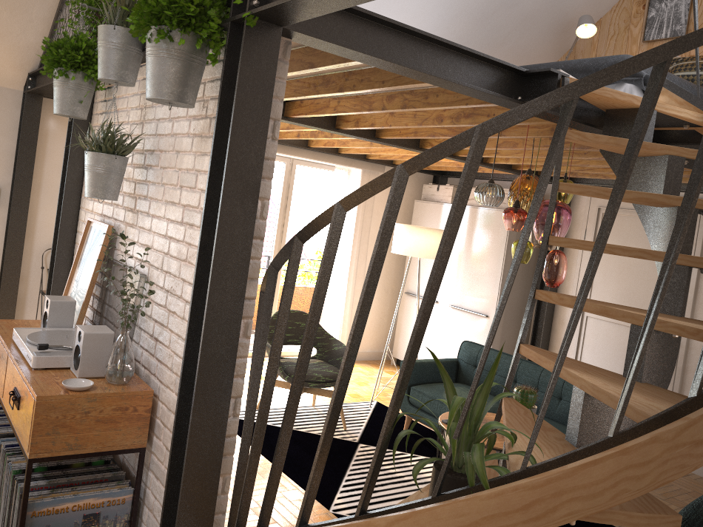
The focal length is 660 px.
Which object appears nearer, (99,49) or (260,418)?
(260,418)

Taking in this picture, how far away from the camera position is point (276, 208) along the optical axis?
23.8ft

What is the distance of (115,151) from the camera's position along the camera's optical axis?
2.88 metres

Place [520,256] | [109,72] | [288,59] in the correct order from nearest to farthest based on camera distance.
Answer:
[520,256], [288,59], [109,72]

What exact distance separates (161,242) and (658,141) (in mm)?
2662

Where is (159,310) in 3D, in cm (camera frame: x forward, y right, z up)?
(274, -80, -19)

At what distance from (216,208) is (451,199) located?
5.34 meters

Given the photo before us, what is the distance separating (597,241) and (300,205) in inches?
230

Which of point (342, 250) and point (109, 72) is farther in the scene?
point (342, 250)

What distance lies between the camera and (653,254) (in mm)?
2450

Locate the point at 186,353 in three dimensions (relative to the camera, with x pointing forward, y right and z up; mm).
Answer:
(2253, -562, -306)

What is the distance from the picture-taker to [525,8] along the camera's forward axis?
609 centimetres

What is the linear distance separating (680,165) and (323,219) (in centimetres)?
167

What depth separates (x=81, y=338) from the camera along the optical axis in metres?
2.66

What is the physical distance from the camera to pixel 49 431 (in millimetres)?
2431

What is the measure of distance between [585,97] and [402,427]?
3546mm

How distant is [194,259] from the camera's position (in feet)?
8.15

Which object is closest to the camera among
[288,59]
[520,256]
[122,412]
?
[520,256]

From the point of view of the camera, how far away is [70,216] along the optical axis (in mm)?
3939

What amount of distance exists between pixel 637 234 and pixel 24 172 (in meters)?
5.42

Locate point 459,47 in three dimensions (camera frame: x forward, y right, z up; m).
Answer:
(2.59, 0.44, 0.87)

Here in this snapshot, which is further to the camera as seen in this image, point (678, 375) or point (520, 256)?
point (678, 375)

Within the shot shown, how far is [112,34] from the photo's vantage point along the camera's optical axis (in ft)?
9.17
